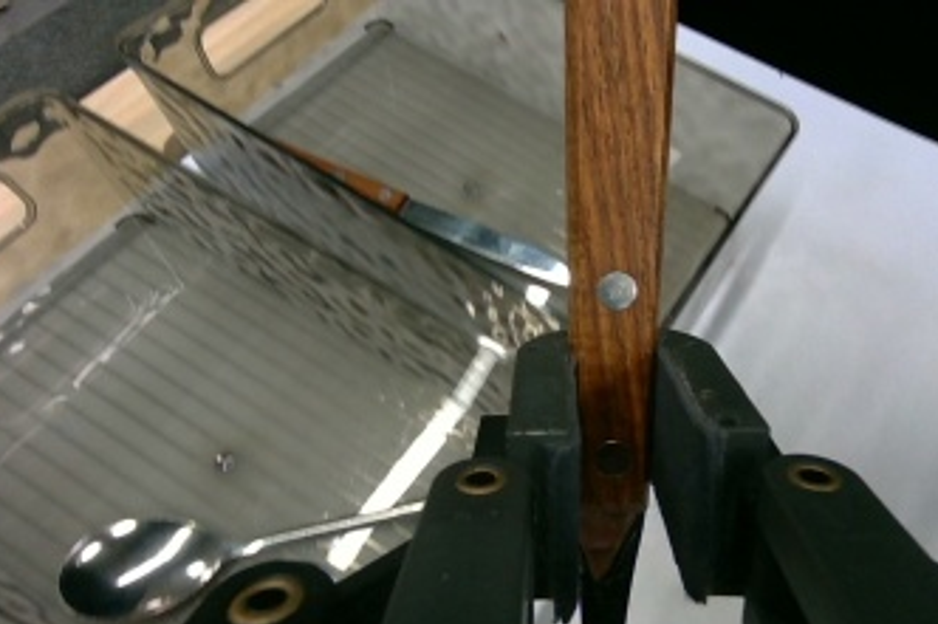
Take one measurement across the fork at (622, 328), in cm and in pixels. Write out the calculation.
Physical size ≈ 1.2 cm
Edges: (569, 328), (656, 328)
Size in pixels = 656 - 569 = 87 px
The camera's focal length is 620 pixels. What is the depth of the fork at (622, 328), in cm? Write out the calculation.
Distance = focal length * physical size / size in pixels = 620 * 1.2 / 87 = 8.6 cm
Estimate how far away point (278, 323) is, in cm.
29.0
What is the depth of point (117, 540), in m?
0.224
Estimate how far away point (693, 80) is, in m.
0.294
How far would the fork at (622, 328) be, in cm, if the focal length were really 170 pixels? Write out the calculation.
Distance = focal length * physical size / size in pixels = 170 * 1.2 / 87 = 2.3 cm
